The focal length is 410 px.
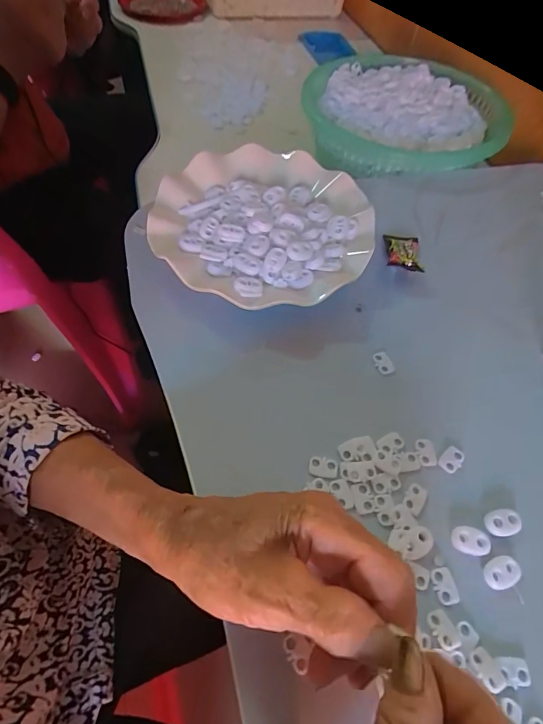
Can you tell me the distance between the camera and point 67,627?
0.295 metres

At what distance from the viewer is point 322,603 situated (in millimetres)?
158

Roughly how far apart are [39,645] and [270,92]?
0.693 metres

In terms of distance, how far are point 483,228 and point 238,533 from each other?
14.08 inches

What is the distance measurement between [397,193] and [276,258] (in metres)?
0.180

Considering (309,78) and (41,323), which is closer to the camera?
(309,78)

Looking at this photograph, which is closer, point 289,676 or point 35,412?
point 289,676

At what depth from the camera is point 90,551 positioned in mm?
360

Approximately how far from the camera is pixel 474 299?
34.1 cm

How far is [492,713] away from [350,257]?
283 millimetres

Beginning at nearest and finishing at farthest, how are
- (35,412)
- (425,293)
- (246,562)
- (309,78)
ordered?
(246,562) < (35,412) < (425,293) < (309,78)

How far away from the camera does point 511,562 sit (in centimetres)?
23.5

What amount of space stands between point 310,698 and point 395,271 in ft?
0.967

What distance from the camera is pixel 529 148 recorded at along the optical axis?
43.2cm

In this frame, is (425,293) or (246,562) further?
(425,293)

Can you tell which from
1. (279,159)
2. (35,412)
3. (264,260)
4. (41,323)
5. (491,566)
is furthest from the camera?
(41,323)

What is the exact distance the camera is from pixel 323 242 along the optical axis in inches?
13.08

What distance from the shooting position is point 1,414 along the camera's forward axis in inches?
10.42

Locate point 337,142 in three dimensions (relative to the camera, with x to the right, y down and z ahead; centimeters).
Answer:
(7.3, -24.1, 44.8)

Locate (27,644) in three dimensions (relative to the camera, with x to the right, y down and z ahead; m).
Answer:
(-0.165, 0.191, 0.276)

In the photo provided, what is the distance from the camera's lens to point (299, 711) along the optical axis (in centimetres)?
19.8

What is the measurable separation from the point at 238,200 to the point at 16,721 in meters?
0.388

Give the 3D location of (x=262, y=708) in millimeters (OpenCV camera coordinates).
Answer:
(-4, 169, 199)
